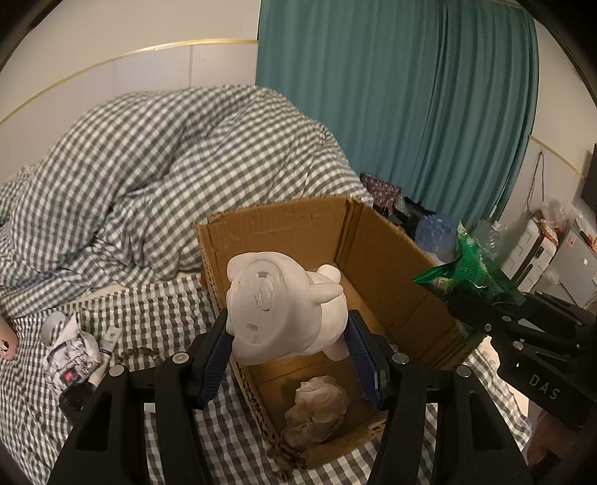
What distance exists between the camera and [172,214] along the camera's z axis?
31.5 cm

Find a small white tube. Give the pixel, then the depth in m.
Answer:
(106, 347), 0.254 m

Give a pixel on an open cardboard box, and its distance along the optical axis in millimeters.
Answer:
(377,254), 307 millimeters

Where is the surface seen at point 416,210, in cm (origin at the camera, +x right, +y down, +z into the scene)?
(120.1, -42.8, 190.5)

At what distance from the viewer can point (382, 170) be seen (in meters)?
1.756

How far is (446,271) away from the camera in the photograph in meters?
0.127

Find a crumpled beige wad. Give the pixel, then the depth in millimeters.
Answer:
(317,410), 200 millimeters

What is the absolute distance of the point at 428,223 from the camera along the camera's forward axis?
54.63 inches

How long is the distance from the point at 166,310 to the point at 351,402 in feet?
1.004

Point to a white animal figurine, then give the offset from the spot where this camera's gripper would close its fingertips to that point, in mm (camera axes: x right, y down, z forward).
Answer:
(276, 310), offset (-4, -16, -54)

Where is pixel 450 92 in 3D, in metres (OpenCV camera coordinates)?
(1.358, -1.374, 1.194)

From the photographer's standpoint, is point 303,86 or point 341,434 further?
point 303,86

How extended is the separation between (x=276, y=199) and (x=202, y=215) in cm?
13.2

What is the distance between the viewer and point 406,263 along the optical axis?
25.9 centimetres

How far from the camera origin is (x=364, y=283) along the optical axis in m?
0.352

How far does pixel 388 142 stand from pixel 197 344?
1.955 metres

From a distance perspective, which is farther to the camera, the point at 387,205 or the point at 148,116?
the point at 387,205

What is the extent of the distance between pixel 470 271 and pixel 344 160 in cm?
48.1

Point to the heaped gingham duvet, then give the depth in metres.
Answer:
(157,168), 0.304 metres

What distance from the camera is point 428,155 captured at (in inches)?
65.42

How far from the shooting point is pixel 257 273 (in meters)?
0.086

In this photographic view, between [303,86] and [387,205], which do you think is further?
[387,205]

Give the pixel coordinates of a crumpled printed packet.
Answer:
(71,358)
